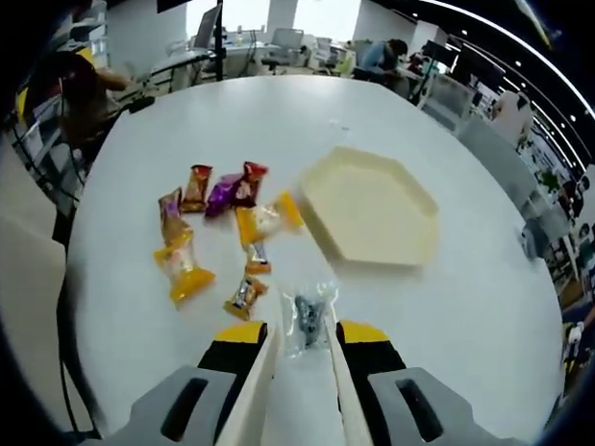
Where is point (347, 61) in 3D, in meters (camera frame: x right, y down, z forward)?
(0.907, -3.033, 2.824)

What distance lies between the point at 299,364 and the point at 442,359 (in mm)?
182

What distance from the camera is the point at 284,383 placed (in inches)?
5.72

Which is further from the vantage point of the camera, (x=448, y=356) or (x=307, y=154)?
(x=307, y=154)

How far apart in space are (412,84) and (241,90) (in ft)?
12.269

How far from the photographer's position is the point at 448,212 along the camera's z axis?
309 mm

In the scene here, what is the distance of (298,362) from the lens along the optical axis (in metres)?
0.159

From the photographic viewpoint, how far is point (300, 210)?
26.1 centimetres

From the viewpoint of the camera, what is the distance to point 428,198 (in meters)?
0.273

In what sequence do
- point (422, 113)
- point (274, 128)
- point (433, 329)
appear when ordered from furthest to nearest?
1. point (422, 113)
2. point (274, 128)
3. point (433, 329)

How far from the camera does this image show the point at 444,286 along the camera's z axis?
0.723ft

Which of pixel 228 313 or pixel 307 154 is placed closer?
pixel 228 313

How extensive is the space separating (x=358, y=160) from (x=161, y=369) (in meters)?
0.390

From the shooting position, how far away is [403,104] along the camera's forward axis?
2.225 ft

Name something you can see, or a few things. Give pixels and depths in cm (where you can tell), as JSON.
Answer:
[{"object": "cream hexagonal tray", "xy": [369, 207], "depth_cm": 27.5}, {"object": "round white table", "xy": [471, 308]}]

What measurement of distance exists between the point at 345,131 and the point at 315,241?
295 mm

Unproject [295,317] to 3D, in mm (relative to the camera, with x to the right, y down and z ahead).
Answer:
(-2, 92, 182)

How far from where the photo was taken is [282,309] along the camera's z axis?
0.619ft
